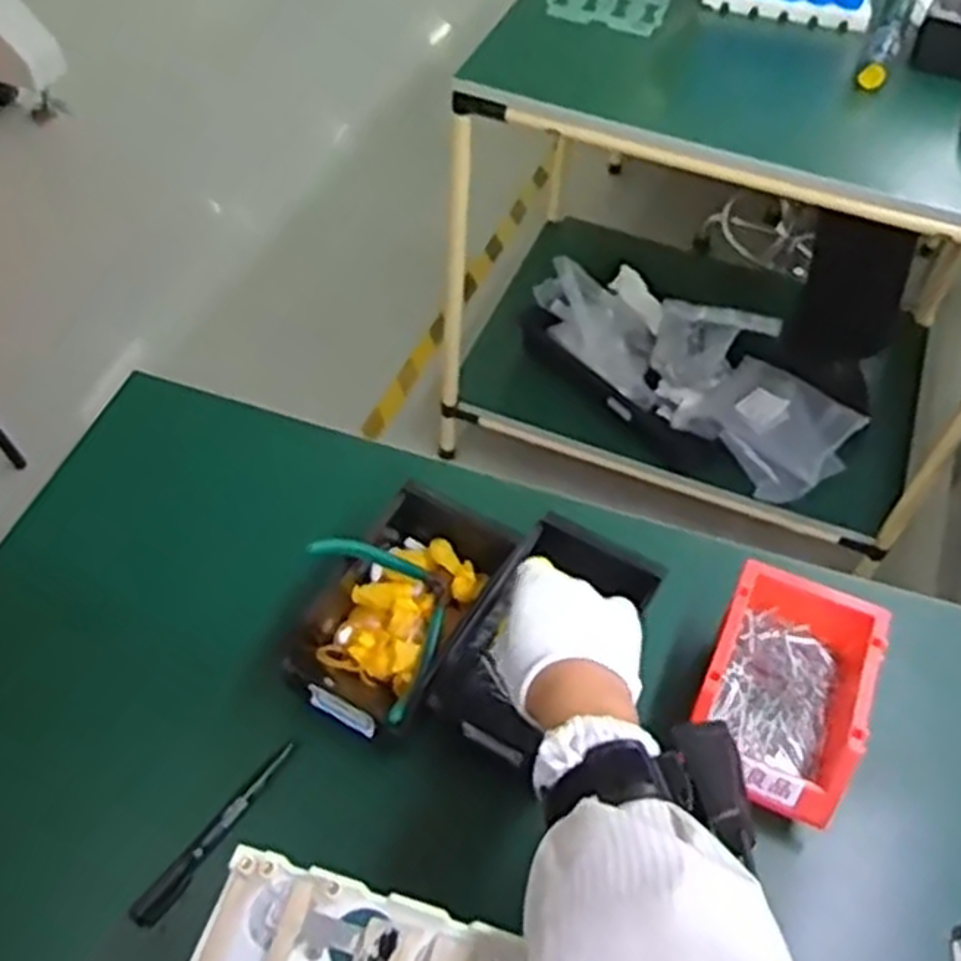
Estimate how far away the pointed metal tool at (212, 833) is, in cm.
64.9
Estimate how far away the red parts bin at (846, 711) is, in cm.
68.3
